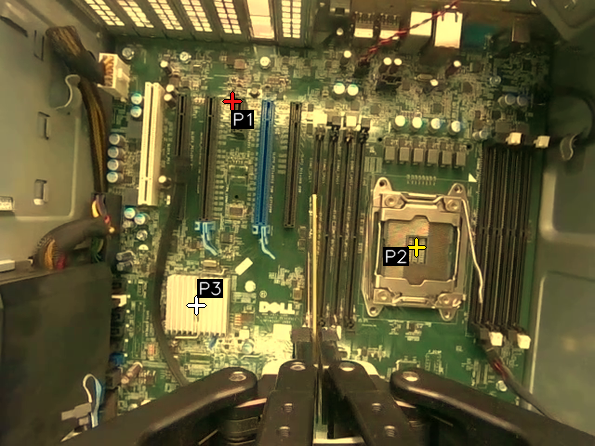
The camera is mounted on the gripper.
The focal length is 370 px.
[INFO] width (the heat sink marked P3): 1.8 in
